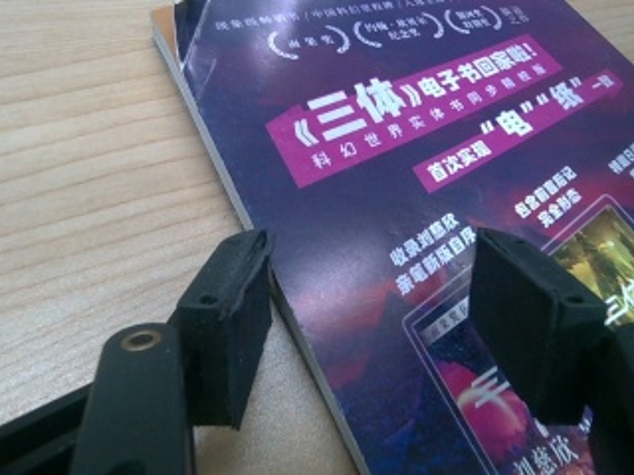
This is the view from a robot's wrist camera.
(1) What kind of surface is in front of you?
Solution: It is a light-coloured surface with a wood grain, like a tabletop.
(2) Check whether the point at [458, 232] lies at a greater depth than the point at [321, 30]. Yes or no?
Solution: No
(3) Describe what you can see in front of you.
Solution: A printed publication with a dark, colourful cover lies at an angle on a pale wood-grain surface. Two black gripper fingers reach in from the lower part of the view, one near its left edge and one over its cover.
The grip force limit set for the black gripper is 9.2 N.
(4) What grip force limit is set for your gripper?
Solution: 9.2 N
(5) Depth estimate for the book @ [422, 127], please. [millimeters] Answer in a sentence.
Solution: I'd estimate 141 millimeters.
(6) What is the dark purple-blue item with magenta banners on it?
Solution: It is a book or magazine with Chinese text on its cover.
